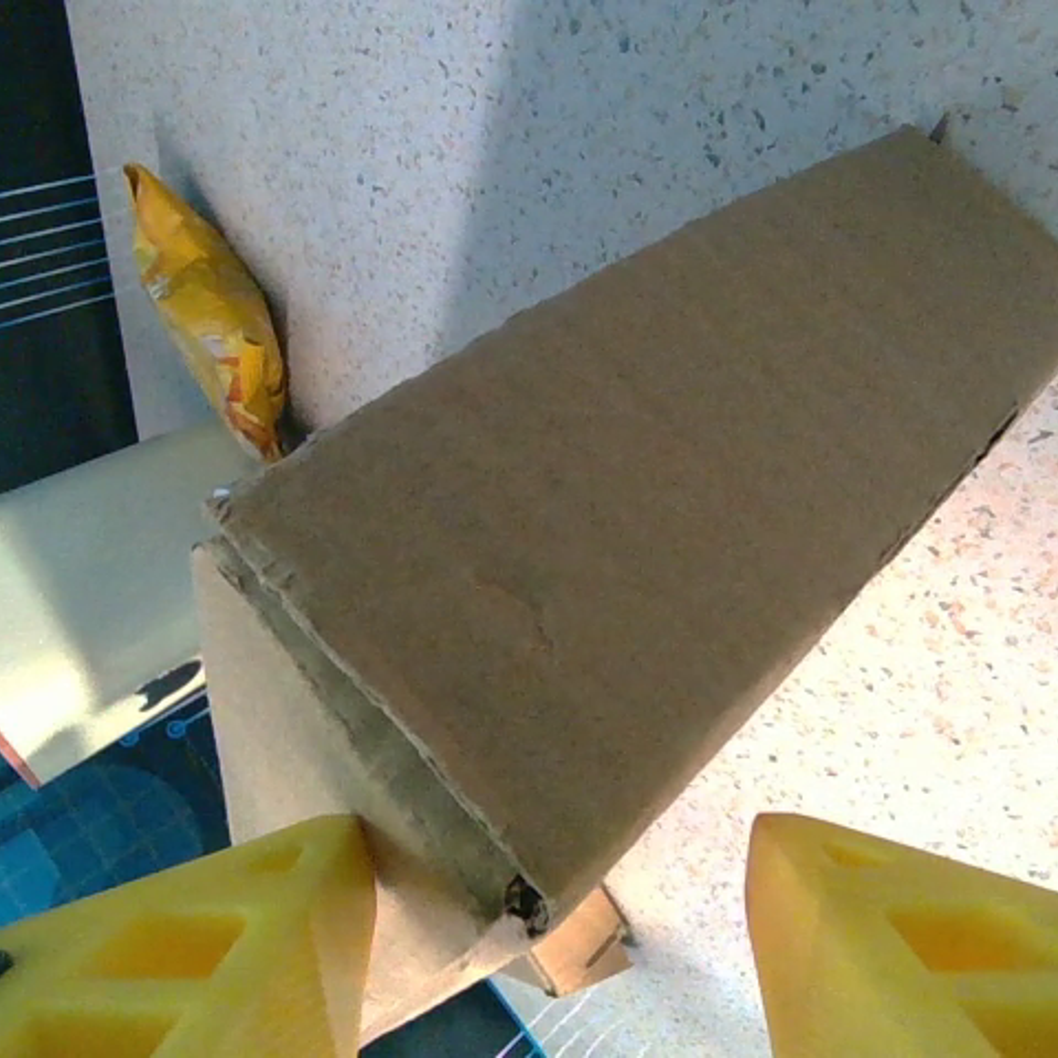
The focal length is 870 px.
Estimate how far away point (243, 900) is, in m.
0.07
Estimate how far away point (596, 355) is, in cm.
10.7
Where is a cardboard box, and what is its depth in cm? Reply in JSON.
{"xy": [510, 600], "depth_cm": 8.8}
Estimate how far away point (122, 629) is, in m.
0.44
